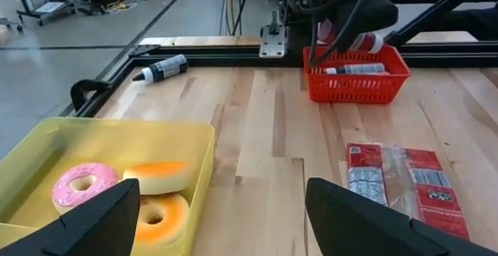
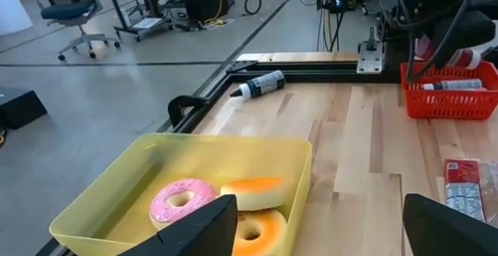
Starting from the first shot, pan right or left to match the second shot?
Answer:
left
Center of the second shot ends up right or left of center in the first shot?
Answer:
left
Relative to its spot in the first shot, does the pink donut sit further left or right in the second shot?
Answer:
right
